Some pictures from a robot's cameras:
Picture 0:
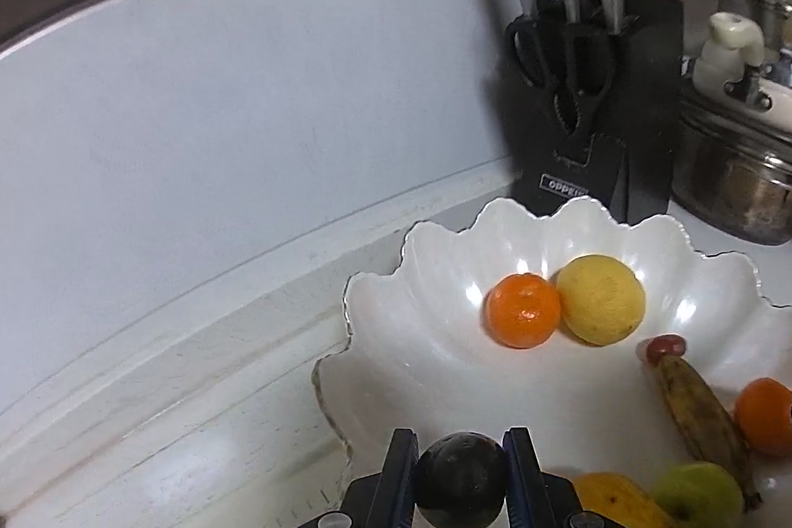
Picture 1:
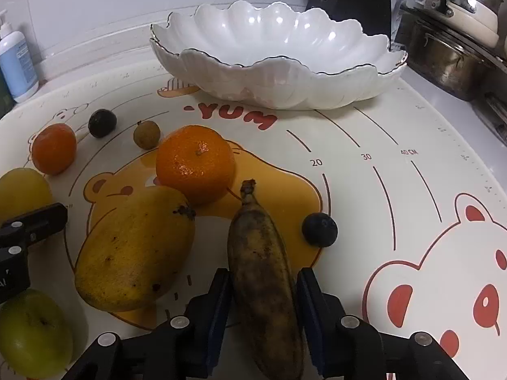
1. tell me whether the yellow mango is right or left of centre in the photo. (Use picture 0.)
Right
